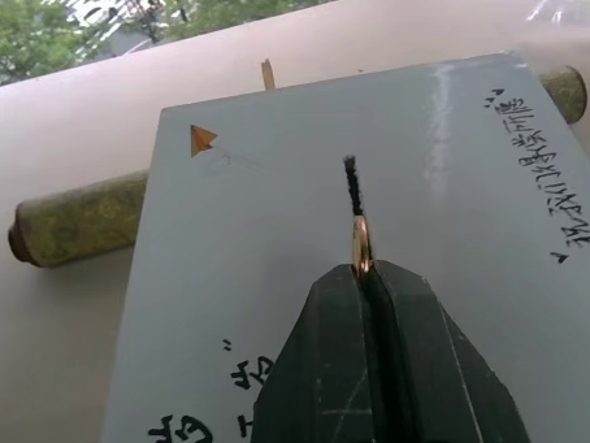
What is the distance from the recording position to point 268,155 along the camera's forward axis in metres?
0.148

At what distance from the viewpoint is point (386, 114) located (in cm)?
15.1

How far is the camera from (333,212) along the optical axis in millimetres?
129

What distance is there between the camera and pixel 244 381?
10.2 cm

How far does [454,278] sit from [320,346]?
2.19 inches

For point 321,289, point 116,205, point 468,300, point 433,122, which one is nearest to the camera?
point 321,289

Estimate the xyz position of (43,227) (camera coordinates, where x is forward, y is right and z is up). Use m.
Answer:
(0.314, -0.150, -0.004)

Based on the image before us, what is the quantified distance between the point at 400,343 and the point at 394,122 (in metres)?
0.093

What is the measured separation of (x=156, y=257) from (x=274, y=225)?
30mm

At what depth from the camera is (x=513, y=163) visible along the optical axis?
0.134 meters

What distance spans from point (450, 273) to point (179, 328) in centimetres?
6.1

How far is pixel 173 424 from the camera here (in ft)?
0.326

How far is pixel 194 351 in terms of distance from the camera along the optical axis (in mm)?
109

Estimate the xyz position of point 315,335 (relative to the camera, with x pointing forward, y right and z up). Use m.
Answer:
(0.070, 0.003, -0.016)

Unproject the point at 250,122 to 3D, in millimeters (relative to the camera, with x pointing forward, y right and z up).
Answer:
(159, -13, 30)

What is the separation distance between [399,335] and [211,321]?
55 millimetres

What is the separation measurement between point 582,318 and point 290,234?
2.68 inches

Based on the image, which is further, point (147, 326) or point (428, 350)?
point (147, 326)

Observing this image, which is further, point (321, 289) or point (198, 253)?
point (198, 253)

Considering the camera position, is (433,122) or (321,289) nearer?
(321,289)

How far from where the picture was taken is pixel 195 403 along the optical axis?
0.330 feet

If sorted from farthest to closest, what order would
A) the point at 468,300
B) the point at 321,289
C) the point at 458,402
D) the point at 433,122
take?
1. the point at 433,122
2. the point at 468,300
3. the point at 321,289
4. the point at 458,402

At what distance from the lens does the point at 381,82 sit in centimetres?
16.2
